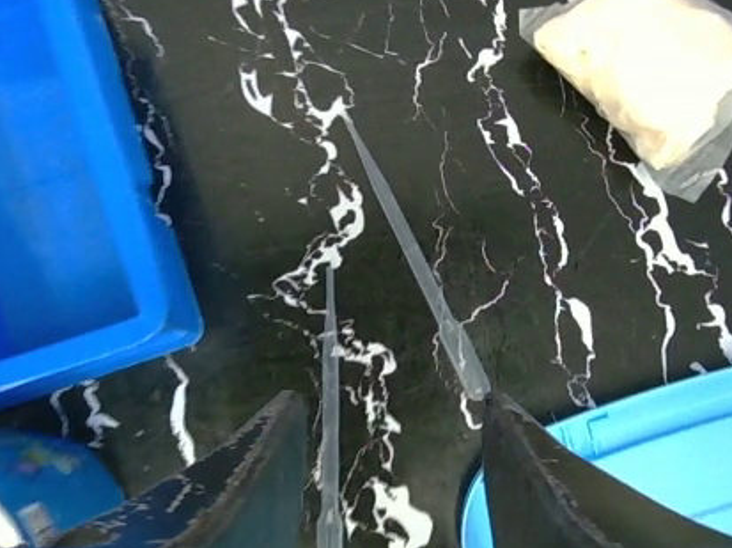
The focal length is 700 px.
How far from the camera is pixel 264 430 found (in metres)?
0.118

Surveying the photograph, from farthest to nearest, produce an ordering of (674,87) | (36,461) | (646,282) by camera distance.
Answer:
1. (646,282)
2. (674,87)
3. (36,461)

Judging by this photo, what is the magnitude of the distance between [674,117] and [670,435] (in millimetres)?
149

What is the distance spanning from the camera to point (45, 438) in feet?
1.003

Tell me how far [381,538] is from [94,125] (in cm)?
21.5

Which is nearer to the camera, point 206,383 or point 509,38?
point 206,383

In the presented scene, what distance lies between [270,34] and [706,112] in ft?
0.694

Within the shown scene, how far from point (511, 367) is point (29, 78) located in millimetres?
269

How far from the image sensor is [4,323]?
32.4cm

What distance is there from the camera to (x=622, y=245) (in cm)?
34.3

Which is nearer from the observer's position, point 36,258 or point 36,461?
point 36,461

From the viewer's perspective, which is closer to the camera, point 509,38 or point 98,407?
point 98,407

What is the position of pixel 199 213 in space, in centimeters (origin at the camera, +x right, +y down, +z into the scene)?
(-8.0, -2.8, 34.1)

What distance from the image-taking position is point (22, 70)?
34.5 centimetres

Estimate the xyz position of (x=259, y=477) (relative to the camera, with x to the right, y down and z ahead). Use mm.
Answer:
(-15, 29, 97)

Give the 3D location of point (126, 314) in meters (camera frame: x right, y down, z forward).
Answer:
(-0.110, 0.019, 0.327)

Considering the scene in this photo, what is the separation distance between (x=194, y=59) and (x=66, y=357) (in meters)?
0.172

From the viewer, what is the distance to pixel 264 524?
92 millimetres

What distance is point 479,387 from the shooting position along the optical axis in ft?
1.082

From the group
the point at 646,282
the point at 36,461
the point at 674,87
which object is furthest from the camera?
the point at 646,282

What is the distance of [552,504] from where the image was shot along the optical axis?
0.083 meters

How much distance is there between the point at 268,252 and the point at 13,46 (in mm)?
156

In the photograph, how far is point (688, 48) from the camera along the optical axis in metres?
0.320
